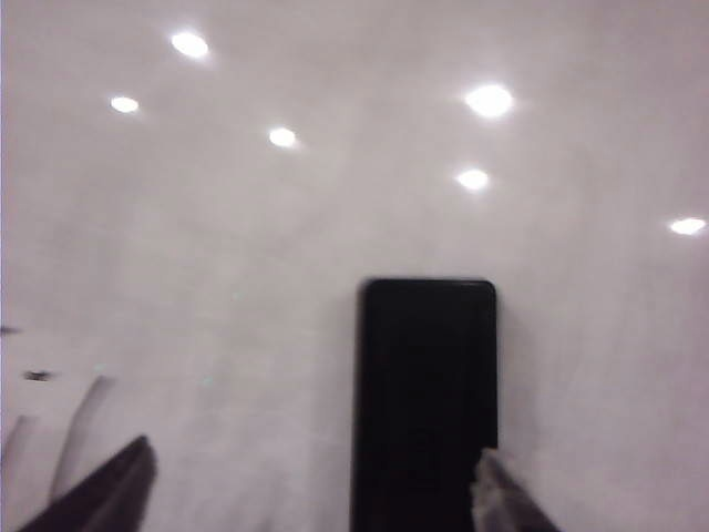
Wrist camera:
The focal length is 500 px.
Input: how far is the surface at (58, 57) from the surface at (22, 68) in real life
(A) 2.1 centimeters (B) 3.7 centimeters
Output: A
Input: How far apart, point to point, are the surface at (98, 378) and the surface at (502, 361)?
(A) 2.1 centimeters (B) 4.2 centimeters (C) 17.8 centimeters (D) 8.7 centimeters
Output: C
Input: Is the camera more than 10 centimeters away from the surface at (502, 361)?
(A) Yes (B) No
Output: A
Input: How far does the camera sit from the surface at (574, 129)?
(A) 90.4 centimeters (B) 9.4 centimeters (C) 20.0 centimeters (D) 42.5 centimeters
Output: C
Input: which is deeper the surface at (22, 68) or the surface at (478, 153)
(A) the surface at (22, 68) (B) the surface at (478, 153)
Output: A
Input: Looking at this photo, what's the depth of the surface at (98, 378)?
(A) 35.2 centimeters (B) 54.0 centimeters (C) 23.0 centimeters
Output: C
Input: If I'm looking through this camera, how far away is the surface at (58, 57)?
(A) 95.5 centimeters (B) 48.5 centimeters (C) 24.6 centimeters (D) 12.5 centimeters
Output: C
Input: Not the pixel distance, the real one: how far is the surface at (478, 153) from the surface at (370, 59)?
(A) 4.4 centimeters (B) 6.2 centimeters (C) 3.2 centimeters
Output: B
